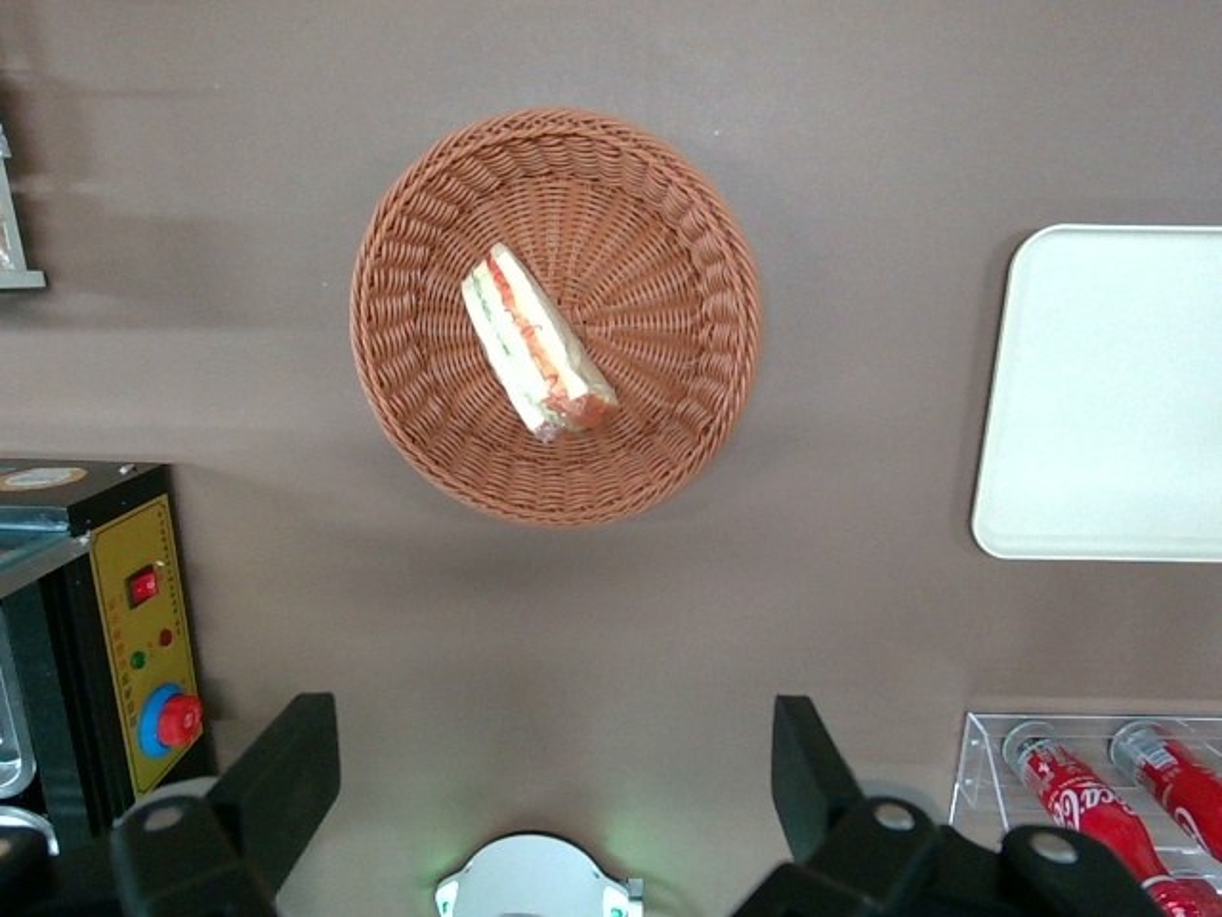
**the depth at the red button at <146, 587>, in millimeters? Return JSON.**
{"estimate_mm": 584}

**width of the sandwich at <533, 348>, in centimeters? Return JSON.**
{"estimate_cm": 6}

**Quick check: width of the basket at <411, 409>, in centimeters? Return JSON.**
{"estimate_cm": 29}

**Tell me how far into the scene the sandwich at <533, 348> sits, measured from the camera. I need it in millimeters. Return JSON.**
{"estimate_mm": 487}

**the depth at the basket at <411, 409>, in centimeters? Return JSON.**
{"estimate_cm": 56}

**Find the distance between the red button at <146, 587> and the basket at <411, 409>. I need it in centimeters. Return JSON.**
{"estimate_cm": 26}

